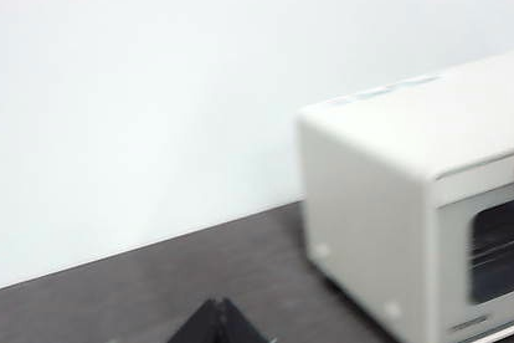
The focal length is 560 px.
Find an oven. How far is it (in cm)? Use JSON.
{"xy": [431, 190], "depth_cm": 40.5}
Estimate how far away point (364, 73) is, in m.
0.794
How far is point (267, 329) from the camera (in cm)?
58.8
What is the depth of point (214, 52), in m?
0.715
